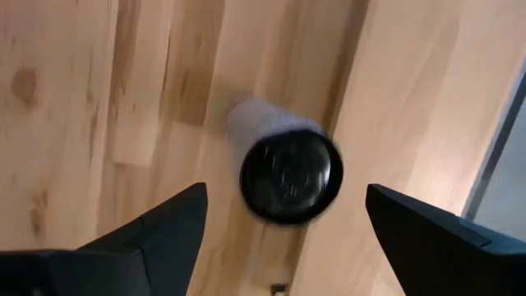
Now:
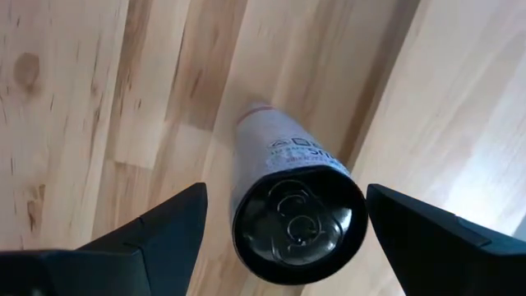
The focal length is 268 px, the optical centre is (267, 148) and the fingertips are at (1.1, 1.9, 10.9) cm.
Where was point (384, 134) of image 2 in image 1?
[352, 117]
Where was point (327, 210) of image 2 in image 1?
[312, 164]
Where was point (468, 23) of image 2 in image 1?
[410, 18]
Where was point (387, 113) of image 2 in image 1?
[353, 99]
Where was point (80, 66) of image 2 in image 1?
[76, 76]
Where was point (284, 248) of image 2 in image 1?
[282, 197]
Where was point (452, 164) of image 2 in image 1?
[410, 141]
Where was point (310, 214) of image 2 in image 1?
[299, 168]
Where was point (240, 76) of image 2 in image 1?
[223, 75]
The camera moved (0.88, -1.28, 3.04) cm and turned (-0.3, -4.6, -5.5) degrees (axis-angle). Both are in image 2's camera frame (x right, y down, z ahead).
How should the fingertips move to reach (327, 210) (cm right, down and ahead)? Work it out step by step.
In image 1: (312, 164)
Lens distortion: small
Corrected for the turn = (312, 164) rotated by (0.3, 4.6, 5.5) degrees = (333, 168)
Shift in y = 168 - 210 = -42 px
Pixels from centre = 168 - 148 = 20 px
Depth = (focal length * move down - pixels from centre * move ahead) / shift = (268 * (-1.28) - 20 * 3.04) / (-42) = (-343.04 - 60.8) / (-42) = -403.84 / (-42) = 9.6 cm
Right of the camera = (x - centre x) * depth / focal length = (327 - 267) * 9.6 / 268 = 2.1 cm
Down from the camera = (y - centre y) * depth / focal length = (210 - 148) * 9.6 / 268 = 2.2 cm
From the fingertips = (right, down, depth) - fingertips = (2.1, 2.2, 9.6) - (1.1, 1.9, 10.9) = (1.0, 0.3, -1.3) cm
Between the fingers? yes
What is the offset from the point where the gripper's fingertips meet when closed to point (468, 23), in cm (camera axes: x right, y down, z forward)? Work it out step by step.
In image 1: (410, 18)
Lens distortion: small
Corrected for the turn = (410, 18) rotated by (0.3, 4.6, 5.5) degrees = (452, 26)
Shift in x = 452 - 468 = -16 px
Pixels from centre = 452 - 267 = 185 px
Depth = (focal length * move right - pixels from centre * move ahead) / shift = (268 * 0.88 - 185 * 3.04) / (-16) = (235.84 - 562.4) / (-16) = -326.56 / (-16) = 20.4 cm
Right of the camera: about 15.5 cm
Down from the camera: about -9.7 cm
From the fingertips = (right, down, depth) - fingertips = (15.5, -9.7, 20.4) - (1.1, 1.9, 10.9) = (14.4, -11.6, 9.5) cm
Between the fingers? no
